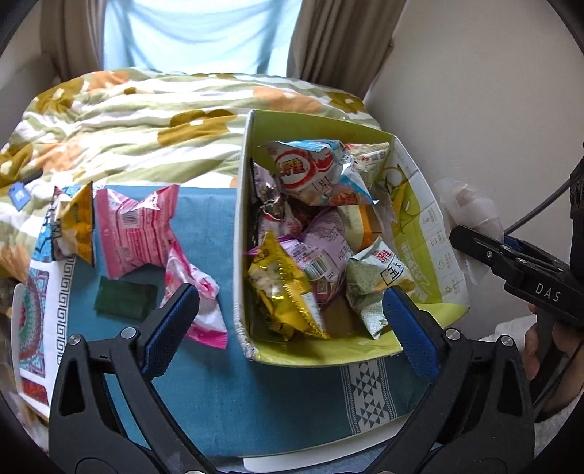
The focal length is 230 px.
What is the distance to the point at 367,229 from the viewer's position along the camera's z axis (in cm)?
27.8

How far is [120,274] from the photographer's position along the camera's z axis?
218 mm

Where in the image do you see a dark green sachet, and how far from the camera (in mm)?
(124,301), 207 mm

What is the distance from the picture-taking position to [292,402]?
195 mm

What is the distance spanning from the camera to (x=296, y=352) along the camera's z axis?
0.15 m

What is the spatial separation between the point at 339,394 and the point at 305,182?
0.825 feet

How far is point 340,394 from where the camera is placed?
20.9 centimetres

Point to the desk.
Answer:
(226, 394)

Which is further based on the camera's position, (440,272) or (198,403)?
(440,272)

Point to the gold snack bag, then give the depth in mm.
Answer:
(281,295), 152 mm

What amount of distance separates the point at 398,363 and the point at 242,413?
0.21 meters

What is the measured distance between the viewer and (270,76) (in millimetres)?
971

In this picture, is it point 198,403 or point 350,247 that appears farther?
point 350,247

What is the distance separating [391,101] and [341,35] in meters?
0.46

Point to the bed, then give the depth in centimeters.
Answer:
[146,124], 60.9 centimeters

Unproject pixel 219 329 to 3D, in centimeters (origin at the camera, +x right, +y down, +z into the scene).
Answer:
(-7.2, 10.6, 20.0)

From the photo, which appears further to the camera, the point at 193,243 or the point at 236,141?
the point at 236,141

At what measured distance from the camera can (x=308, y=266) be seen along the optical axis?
19.9 centimetres

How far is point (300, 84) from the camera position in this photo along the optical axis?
3.211 feet

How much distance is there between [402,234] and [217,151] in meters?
0.50

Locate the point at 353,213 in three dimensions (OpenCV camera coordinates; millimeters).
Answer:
(79, -13, 283)

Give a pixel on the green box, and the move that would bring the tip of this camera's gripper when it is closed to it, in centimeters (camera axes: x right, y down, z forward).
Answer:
[420,233], offset (17.3, -2.1, 13.7)
